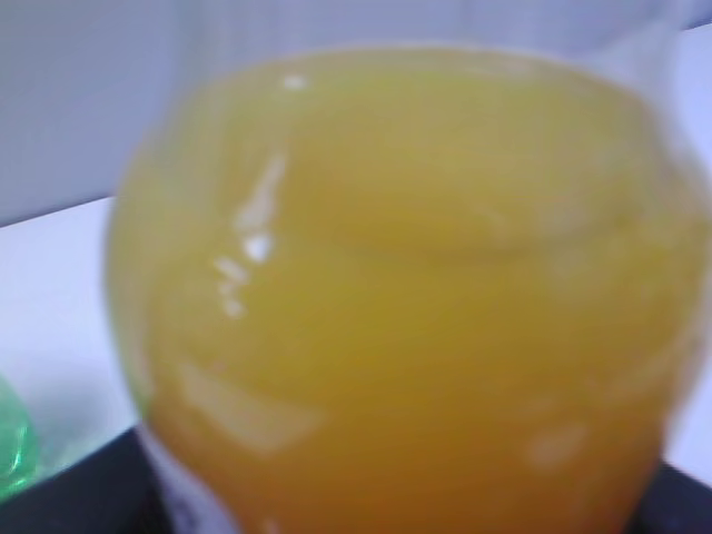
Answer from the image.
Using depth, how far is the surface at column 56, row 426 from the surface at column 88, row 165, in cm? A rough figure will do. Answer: Roughly 15 cm.
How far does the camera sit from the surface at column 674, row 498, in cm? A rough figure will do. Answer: Roughly 7 cm.
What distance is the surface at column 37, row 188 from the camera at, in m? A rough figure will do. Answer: Roughly 0.28 m.
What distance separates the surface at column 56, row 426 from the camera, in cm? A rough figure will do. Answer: Roughly 19 cm.
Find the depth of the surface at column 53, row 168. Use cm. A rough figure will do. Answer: Roughly 28 cm.
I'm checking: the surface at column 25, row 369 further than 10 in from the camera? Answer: Nope.
